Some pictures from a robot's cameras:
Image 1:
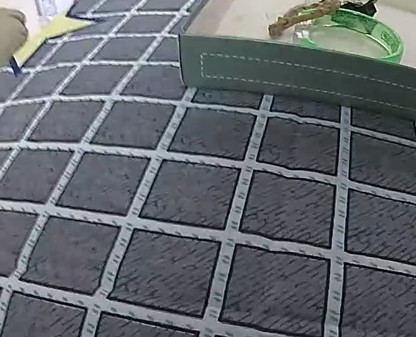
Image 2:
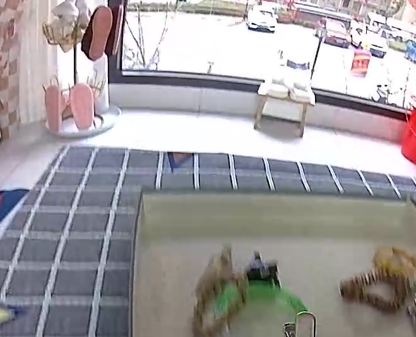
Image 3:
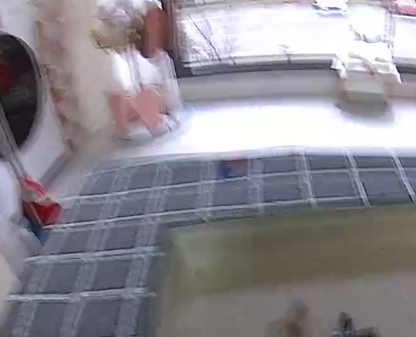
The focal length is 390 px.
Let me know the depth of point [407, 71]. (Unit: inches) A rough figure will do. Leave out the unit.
67
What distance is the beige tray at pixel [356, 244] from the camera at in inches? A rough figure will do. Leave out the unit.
9
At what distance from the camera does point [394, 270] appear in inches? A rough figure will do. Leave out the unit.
9
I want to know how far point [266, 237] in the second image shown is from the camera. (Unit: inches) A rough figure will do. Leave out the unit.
14
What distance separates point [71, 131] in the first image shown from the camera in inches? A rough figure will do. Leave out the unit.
8
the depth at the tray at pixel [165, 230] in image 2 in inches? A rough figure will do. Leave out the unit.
14
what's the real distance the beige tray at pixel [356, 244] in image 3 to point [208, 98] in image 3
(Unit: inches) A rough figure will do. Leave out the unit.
73
